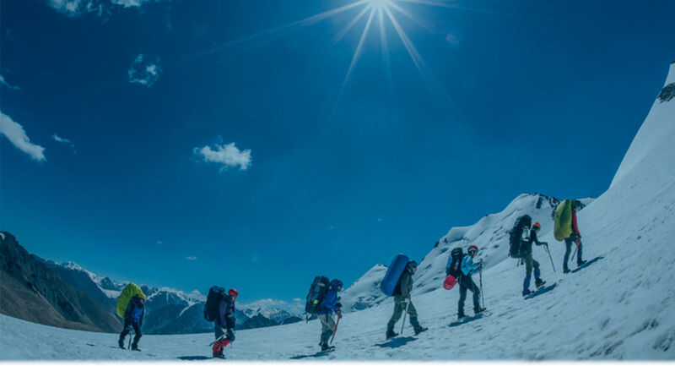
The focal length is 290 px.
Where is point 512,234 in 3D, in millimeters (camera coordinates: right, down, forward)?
(6640, 1952, 11133)

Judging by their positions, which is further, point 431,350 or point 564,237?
point 564,237

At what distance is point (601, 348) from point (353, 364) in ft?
15.1

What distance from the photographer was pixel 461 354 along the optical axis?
20.4 feet

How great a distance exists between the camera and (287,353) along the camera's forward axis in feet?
30.2

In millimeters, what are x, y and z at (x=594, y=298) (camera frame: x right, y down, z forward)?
(5645, 2540, 6449)

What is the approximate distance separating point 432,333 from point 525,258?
466cm

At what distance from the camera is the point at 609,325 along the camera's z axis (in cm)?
477

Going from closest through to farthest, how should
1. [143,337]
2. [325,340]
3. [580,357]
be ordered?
[580,357] < [325,340] < [143,337]

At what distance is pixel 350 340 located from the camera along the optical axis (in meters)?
11.0

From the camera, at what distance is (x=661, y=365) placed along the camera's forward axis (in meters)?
3.28

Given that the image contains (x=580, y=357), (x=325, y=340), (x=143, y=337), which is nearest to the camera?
(x=580, y=357)

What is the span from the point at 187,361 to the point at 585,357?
26.3 ft

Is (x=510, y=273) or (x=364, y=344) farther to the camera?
(x=510, y=273)

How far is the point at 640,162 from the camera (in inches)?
1468

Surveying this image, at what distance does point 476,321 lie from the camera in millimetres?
8984

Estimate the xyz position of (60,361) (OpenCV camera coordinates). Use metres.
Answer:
(-4.58, 2.94, 4.86)

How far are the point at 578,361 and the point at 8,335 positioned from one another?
9288 millimetres

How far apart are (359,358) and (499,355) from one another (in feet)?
10.8

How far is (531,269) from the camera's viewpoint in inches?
406

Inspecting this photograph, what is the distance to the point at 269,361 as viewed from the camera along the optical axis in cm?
774

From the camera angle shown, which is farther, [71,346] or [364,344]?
[364,344]

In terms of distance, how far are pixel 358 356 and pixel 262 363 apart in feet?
8.00
